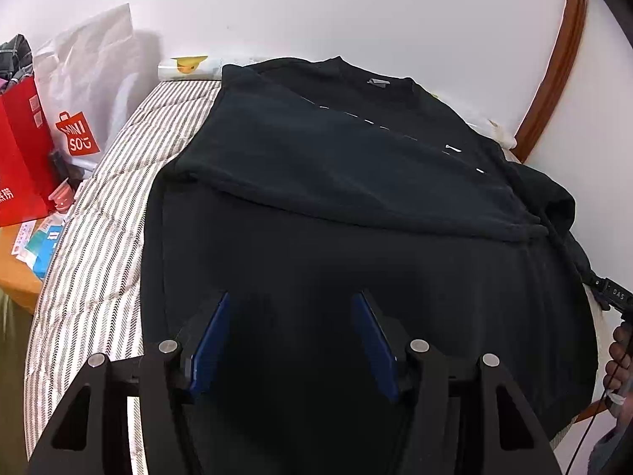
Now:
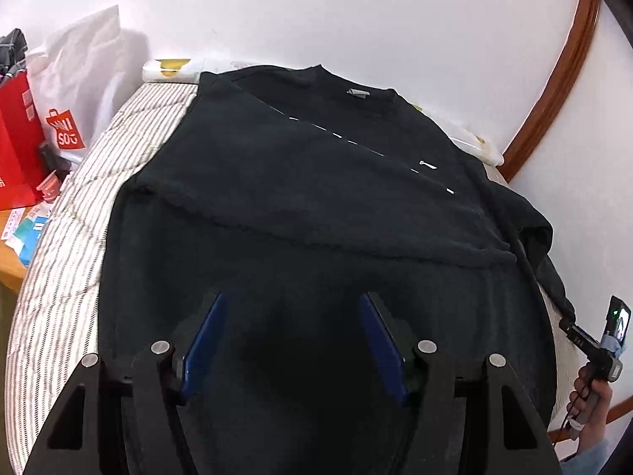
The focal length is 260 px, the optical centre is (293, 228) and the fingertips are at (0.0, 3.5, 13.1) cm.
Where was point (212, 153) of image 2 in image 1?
[254, 138]
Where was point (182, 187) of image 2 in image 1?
[226, 172]
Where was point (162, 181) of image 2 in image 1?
[205, 166]
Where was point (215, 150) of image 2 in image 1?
[256, 135]
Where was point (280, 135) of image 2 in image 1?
[316, 122]
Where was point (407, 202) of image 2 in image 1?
[446, 182]
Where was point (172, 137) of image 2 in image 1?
[205, 127]
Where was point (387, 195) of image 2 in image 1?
[427, 176]
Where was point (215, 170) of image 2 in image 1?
[261, 153]
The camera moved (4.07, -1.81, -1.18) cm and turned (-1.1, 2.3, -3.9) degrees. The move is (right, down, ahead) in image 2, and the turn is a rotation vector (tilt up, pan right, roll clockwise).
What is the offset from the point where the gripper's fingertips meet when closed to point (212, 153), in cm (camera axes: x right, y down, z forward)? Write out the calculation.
Match in image 1: (254, 138)
Lens distortion: too large to triangulate
Estimated depth ≈ 25.1 cm
Right of the camera ≈ -8.4 cm
Down from the camera ≈ -7.7 cm
Offset = (right, down, depth) − fingertips = (-8.4, -7.7, 25.1) − (0.0, 3.5, 13.1) = (-8.4, -11.2, 12.0) cm
If I closed now, would that point be between the fingertips? no
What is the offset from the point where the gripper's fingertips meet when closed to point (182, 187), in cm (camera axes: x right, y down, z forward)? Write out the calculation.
Match in image 1: (226, 172)
Lens distortion: too large to triangulate
Estimated depth ≈ 21.8 cm
Right of the camera ≈ -10.1 cm
Down from the camera ≈ -3.7 cm
Offset = (right, down, depth) − fingertips = (-10.1, -3.7, 21.8) − (0.0, 3.5, 13.1) = (-10.1, -7.2, 8.7) cm
If I closed now, would that point be between the fingertips? no
